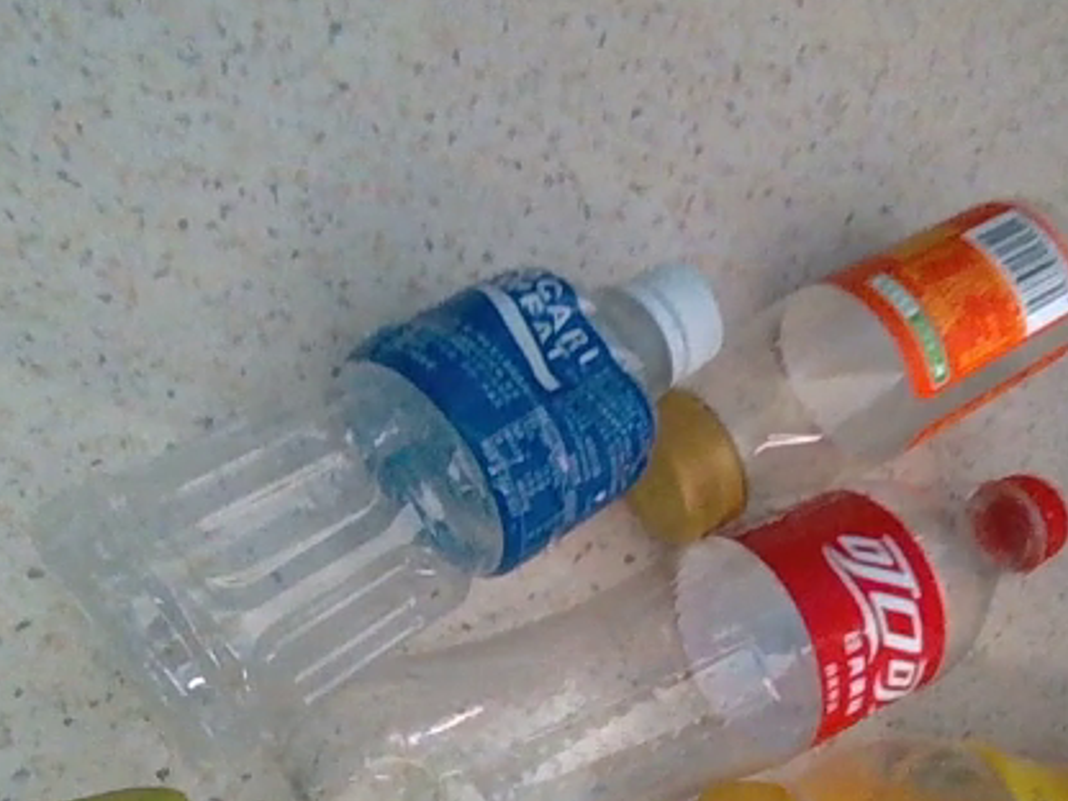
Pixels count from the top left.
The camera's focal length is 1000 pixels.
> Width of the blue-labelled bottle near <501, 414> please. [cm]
Probably around 5.6 centimeters.
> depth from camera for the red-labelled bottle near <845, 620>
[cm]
The camera is 24.6 centimeters from the red-labelled bottle near <845, 620>.
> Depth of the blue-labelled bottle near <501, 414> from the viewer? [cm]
I'd say 20.8 centimeters.
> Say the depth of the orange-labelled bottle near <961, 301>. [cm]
It's about 28.6 centimeters away.
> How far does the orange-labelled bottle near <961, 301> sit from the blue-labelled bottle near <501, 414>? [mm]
Just about 147 millimeters.
